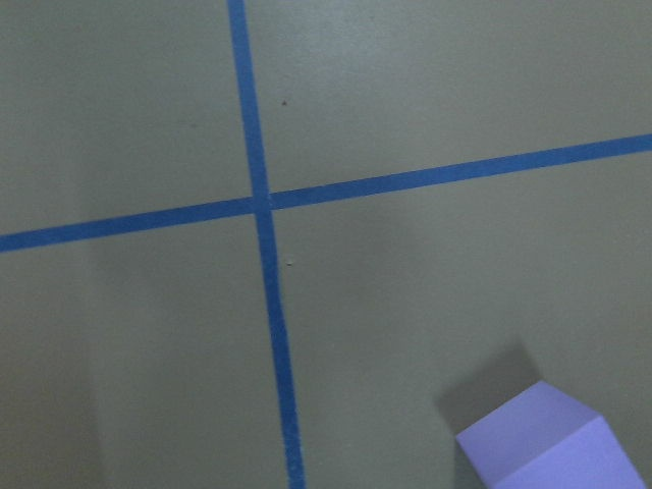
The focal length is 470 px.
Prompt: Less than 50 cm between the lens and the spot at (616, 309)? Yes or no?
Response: yes

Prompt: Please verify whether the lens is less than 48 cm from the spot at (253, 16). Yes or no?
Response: yes

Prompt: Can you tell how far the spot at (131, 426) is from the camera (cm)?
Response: about 27.1 cm

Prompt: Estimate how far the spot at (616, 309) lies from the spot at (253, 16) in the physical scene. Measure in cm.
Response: about 27.9 cm

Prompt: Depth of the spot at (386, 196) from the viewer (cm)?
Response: about 27.9 cm

